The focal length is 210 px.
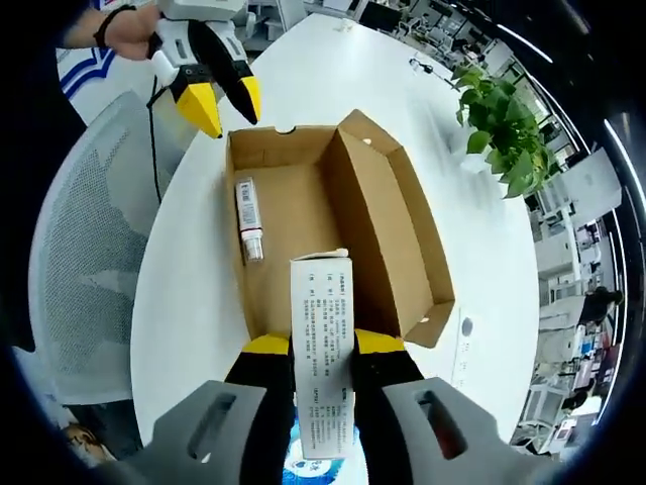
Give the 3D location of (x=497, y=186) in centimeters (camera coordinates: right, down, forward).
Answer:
(61.7, -18.6, 55.8)

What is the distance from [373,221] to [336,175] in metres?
0.103

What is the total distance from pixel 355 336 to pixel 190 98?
0.188m

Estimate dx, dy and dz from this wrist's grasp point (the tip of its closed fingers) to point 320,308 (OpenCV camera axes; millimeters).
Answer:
(-13, -24, -37)

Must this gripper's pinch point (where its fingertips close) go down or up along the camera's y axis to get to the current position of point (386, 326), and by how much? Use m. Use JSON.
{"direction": "down", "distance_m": 0.051}

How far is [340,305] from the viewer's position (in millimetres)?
91

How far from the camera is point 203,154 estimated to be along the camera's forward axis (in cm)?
30.4

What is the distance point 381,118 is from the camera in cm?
45.5

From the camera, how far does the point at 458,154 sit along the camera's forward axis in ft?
1.570

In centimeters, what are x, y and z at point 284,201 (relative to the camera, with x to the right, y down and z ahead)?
(-6.0, -5.6, 31.3)

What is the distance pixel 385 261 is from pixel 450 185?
36.7cm

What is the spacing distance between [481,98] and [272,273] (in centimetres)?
57.2

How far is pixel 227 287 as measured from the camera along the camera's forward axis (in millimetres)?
259

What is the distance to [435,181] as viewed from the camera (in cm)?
43.7

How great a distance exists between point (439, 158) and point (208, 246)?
1.833 ft

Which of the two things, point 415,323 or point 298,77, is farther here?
point 298,77

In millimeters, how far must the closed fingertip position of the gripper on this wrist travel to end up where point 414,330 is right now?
150

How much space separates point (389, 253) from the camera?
0.799 feet

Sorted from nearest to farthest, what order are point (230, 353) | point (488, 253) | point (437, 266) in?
point (230, 353)
point (437, 266)
point (488, 253)

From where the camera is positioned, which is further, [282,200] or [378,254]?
[282,200]

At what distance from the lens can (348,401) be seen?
79mm

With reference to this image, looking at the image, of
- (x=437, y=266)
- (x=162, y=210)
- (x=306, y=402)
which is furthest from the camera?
(x=437, y=266)

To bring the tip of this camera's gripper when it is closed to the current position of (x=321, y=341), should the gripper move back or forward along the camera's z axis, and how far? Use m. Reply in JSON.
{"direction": "back", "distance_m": 0.041}

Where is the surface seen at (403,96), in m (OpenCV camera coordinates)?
(0.255, -0.459, 0.542)

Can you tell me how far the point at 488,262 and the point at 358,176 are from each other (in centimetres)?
42.6

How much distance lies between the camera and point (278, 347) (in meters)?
0.086

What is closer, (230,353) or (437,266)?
(230,353)
